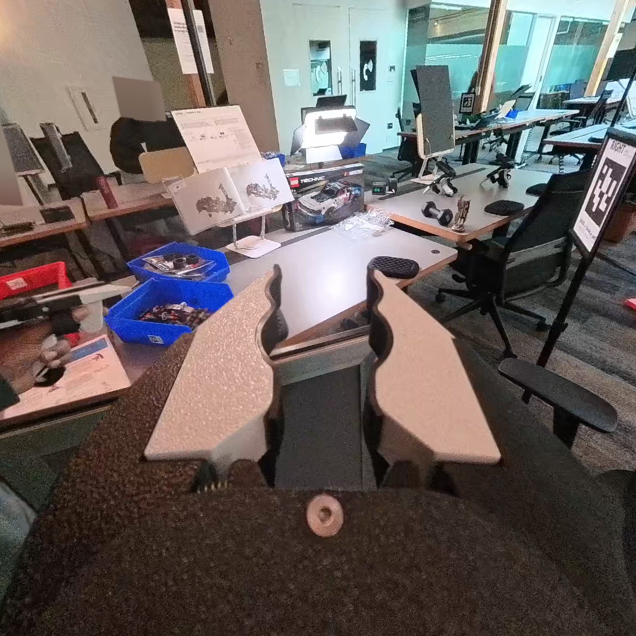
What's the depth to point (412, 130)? roughly 3.88 meters
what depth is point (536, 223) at roughly 1.28 meters
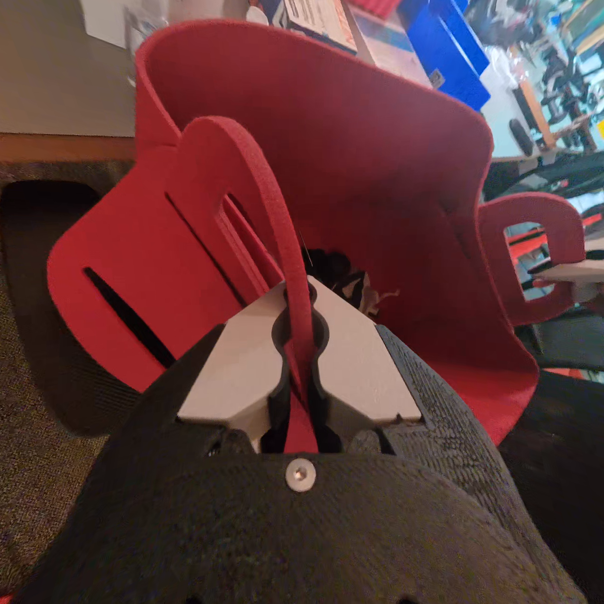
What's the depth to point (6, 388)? roughly 0.66 meters
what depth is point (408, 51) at roughly 0.61 meters
